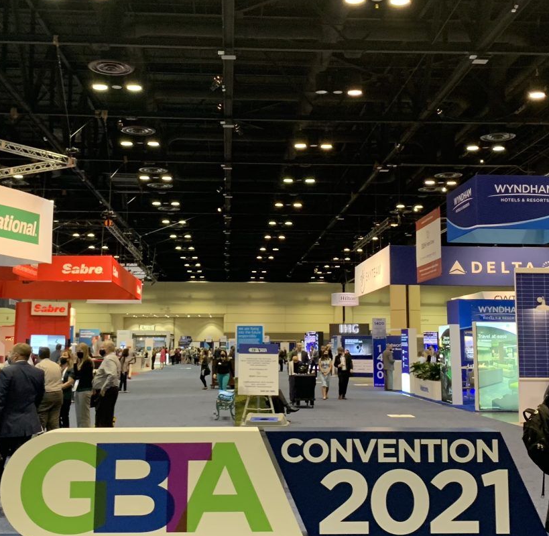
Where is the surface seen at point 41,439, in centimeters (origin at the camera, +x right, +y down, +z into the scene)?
(-130, 95, 378)

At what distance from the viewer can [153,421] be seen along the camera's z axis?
481 inches

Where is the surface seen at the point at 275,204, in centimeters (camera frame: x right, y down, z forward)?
(4, -204, 2229)

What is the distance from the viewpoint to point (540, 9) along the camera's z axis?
10.4m

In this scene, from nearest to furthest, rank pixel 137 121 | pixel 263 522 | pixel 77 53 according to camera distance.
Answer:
1. pixel 263 522
2. pixel 77 53
3. pixel 137 121

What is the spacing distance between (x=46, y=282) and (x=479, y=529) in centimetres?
1670

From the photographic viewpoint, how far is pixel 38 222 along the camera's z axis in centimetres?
849

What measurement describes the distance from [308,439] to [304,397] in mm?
12165

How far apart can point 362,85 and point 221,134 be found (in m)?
4.19

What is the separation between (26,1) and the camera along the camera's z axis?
10.0 metres

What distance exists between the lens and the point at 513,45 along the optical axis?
979 centimetres

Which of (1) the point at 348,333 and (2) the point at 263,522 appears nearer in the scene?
(2) the point at 263,522

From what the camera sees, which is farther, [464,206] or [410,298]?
[410,298]

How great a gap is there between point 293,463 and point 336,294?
92.3 ft

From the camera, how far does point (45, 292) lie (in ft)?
61.0

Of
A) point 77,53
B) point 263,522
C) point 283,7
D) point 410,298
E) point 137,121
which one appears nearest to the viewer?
point 263,522

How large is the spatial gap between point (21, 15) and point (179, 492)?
9.71m

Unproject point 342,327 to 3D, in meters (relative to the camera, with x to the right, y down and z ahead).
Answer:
(3.07, 2.71, 31.12)

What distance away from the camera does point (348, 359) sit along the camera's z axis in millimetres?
18428

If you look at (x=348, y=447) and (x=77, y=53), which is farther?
(x=77, y=53)

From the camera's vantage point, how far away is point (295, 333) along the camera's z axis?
154 feet

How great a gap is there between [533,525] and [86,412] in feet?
22.0

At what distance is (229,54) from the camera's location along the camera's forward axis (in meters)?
9.55
